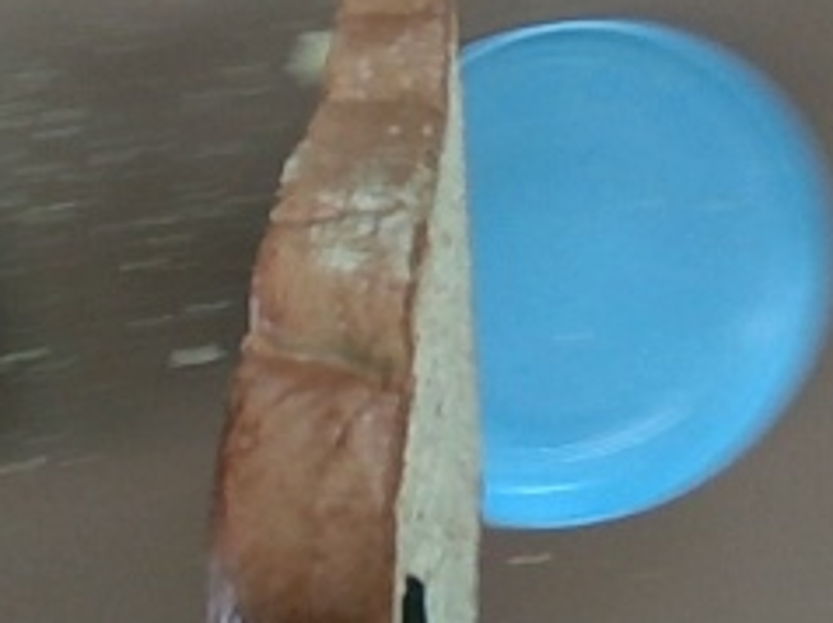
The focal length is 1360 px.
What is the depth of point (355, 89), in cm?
17.2
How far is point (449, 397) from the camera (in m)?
0.200
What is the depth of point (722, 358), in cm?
53.3
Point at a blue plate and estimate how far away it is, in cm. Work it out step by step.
Position in the image: (656, 211)
Edges: (643, 25), (670, 497)
Apparent span = sqrt((670 - 643)^2 + (497 - 25)^2) = 473 px
Physical span ≈ 18.6 cm
Distance from the camera = focal length * physical span / apparent span = 1360 * 18.6 / 473 = 53.5 cm
